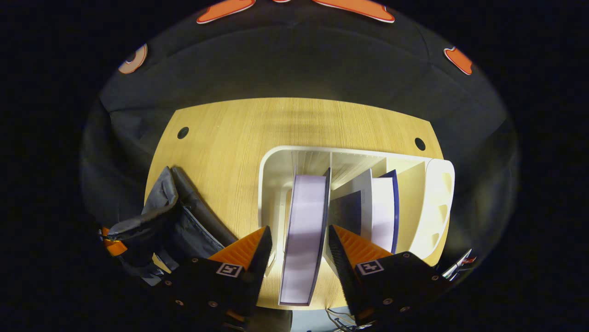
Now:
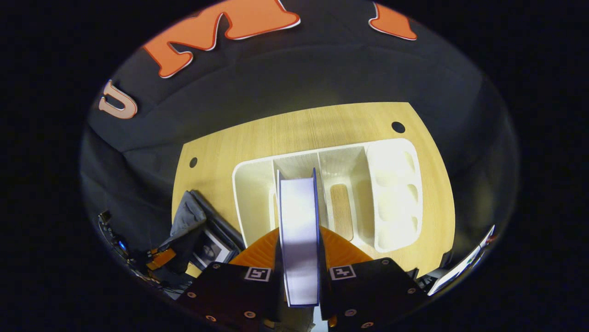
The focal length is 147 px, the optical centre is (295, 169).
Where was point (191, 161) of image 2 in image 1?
[181, 131]
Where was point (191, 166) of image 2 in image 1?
[179, 137]
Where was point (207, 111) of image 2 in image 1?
[222, 73]
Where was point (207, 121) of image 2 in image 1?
[216, 86]
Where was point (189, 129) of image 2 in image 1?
[190, 92]
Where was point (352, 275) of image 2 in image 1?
on the gripper
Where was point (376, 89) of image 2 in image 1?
[411, 102]
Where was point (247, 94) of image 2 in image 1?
[283, 64]
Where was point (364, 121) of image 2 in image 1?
[391, 130]
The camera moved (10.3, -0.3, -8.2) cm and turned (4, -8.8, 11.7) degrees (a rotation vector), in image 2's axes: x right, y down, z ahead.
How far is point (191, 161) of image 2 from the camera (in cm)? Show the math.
Match in image 1: (181, 131)
Lens distortion: too large to triangulate
Depth by eye ~ 57.5 cm
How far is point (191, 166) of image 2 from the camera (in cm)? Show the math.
Match in image 1: (179, 137)
Lens distortion: too large to triangulate
Depth by eye ~ 56.2 cm
